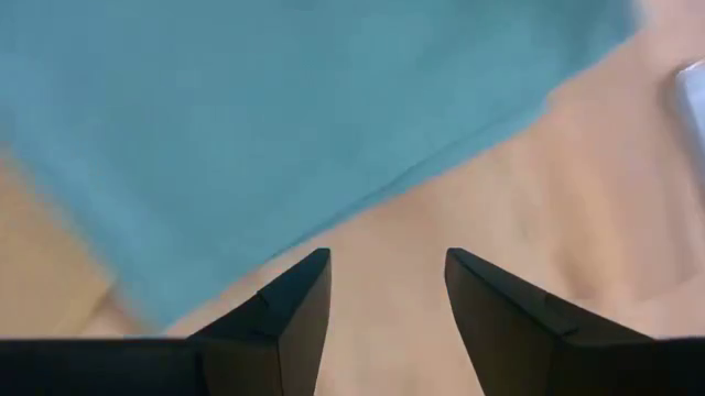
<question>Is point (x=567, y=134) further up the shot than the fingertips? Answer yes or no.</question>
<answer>Yes.</answer>
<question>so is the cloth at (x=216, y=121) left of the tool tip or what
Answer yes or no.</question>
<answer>Yes.</answer>
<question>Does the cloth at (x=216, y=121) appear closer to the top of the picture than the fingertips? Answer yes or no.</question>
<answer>Yes.</answer>
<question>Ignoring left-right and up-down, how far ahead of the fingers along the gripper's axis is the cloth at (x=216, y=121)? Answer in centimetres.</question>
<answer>5.9</answer>
